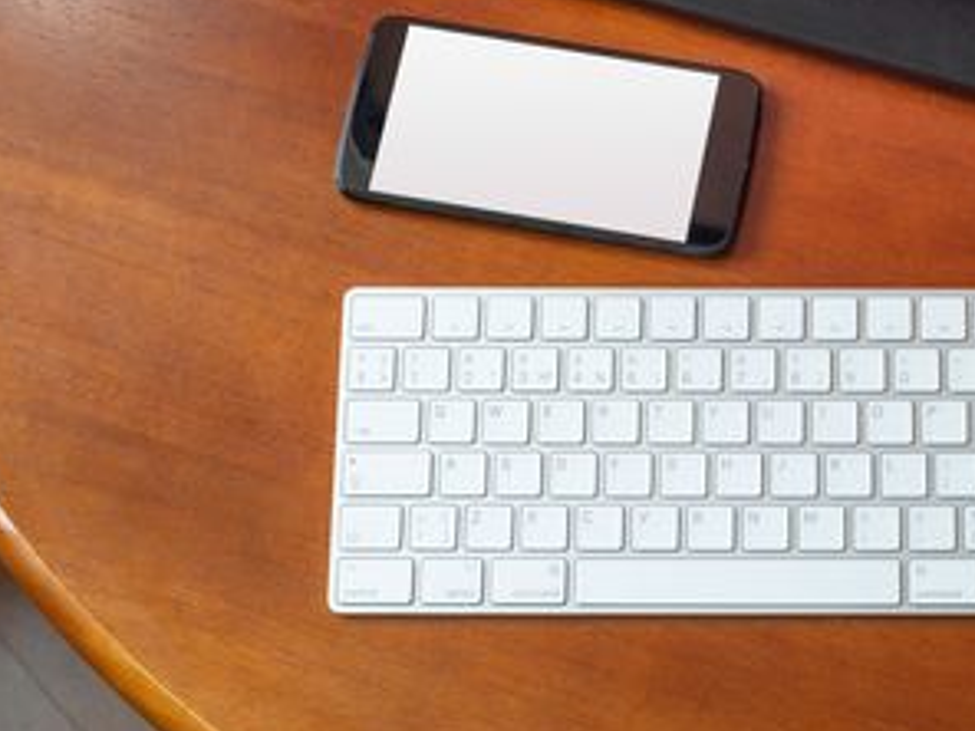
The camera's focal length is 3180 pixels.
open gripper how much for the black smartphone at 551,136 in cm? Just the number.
6.6
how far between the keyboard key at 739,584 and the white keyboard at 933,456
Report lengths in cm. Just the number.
8.2
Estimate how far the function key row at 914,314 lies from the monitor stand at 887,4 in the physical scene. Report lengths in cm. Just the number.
11.7
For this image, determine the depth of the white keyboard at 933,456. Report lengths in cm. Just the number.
110.5
